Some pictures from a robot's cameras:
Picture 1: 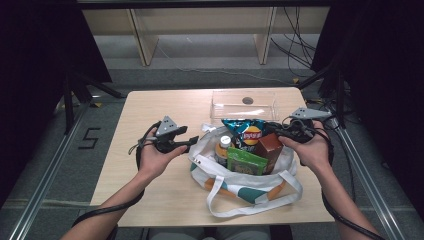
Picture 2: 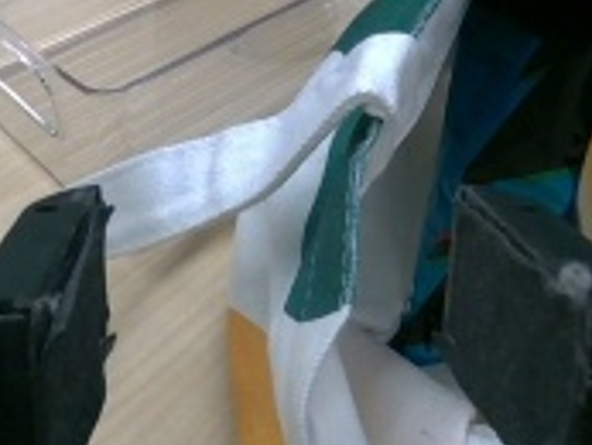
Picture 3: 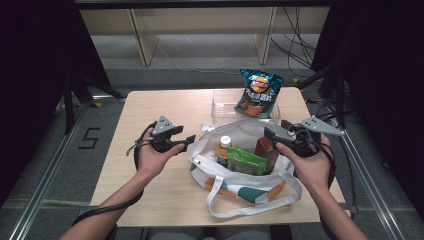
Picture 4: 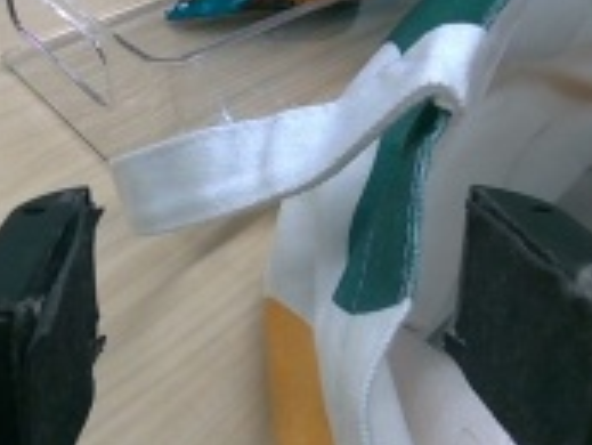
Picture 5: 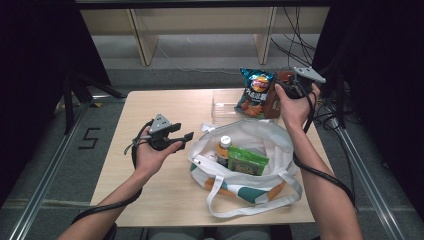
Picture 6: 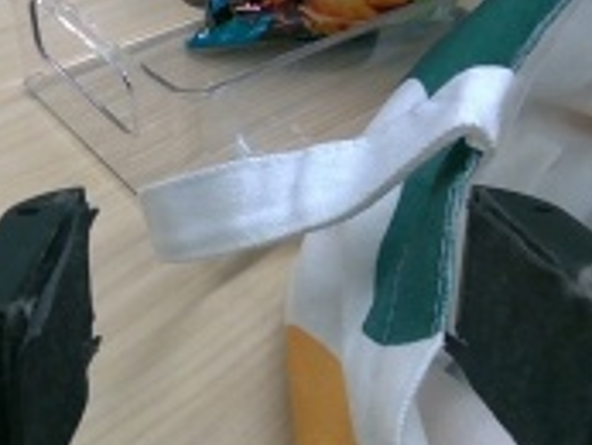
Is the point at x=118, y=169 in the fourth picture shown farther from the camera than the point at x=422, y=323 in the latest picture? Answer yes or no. Yes.
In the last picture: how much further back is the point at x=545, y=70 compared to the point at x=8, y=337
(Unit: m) 0.228 metres.
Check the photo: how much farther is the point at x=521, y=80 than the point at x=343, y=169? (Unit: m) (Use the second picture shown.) 0.045 metres.
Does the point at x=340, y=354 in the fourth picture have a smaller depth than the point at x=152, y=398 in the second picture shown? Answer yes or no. Yes.
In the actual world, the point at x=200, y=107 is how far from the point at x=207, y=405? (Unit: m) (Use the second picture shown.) 0.110 metres.
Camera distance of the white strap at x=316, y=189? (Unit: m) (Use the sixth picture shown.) 0.188 metres.
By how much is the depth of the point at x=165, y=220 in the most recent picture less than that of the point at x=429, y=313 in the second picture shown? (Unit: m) 0.039 metres.
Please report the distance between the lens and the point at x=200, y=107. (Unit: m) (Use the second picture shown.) 0.282 metres.
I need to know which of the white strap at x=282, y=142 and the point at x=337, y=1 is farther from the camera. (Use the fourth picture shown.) The point at x=337, y=1.
